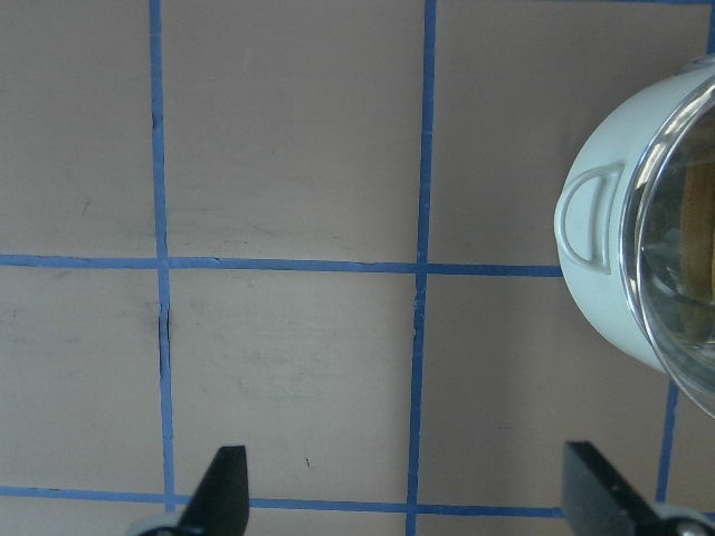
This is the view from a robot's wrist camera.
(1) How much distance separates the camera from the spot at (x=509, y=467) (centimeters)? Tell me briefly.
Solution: Looks like 49.3 cm.
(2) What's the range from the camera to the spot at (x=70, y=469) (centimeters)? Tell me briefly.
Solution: 51.0 cm.
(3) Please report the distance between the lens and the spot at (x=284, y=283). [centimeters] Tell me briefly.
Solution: Estimated at 47.7 cm.
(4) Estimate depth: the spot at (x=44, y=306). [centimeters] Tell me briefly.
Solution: About 48.8 cm.
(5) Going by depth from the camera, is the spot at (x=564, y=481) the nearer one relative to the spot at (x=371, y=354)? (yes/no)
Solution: yes
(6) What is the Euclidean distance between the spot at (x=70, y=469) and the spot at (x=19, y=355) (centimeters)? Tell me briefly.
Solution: roughly 12.3 cm
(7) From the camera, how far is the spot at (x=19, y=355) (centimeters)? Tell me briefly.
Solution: 49.5 cm.
